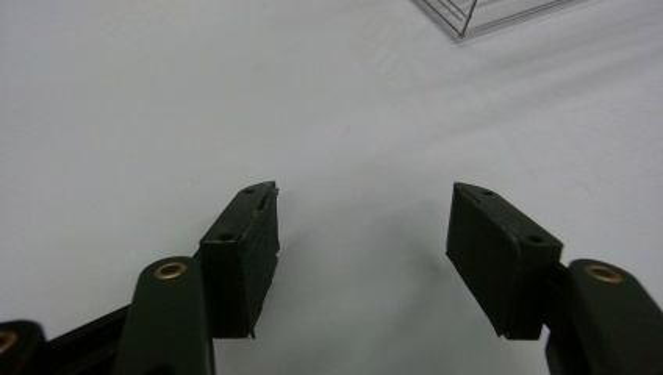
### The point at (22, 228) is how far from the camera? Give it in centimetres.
12 cm

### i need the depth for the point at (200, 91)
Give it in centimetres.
15 cm

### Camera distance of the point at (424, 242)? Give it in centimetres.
12 cm

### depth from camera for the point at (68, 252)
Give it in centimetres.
12 cm

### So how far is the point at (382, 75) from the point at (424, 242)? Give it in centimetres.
8 cm

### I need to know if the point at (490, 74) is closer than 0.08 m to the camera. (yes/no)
no

